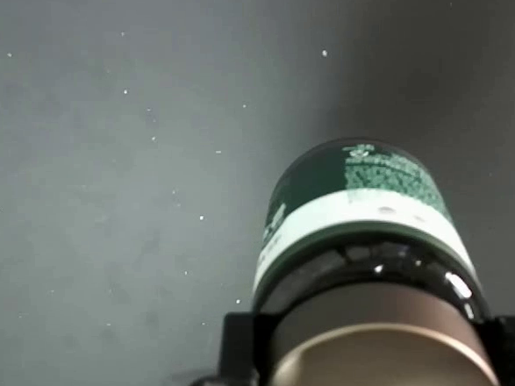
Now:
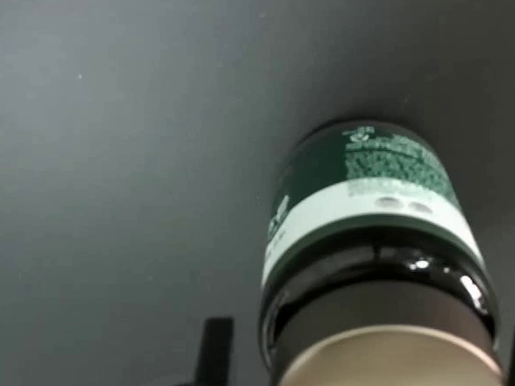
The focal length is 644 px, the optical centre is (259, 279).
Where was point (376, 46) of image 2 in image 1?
hidden
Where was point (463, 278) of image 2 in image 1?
moved
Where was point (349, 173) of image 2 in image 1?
moved
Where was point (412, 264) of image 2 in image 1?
moved
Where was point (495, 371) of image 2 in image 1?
moved
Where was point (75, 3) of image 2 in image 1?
out of view
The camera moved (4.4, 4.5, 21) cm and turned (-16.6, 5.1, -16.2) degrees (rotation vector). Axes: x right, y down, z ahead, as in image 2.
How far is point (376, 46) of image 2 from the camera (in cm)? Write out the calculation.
In image 1: hidden, so can't triangulate
Depth ~ 21.1 cm
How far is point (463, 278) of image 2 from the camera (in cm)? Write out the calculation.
In image 1: it moved, so can't triangulate
Depth ~ 16.0 cm
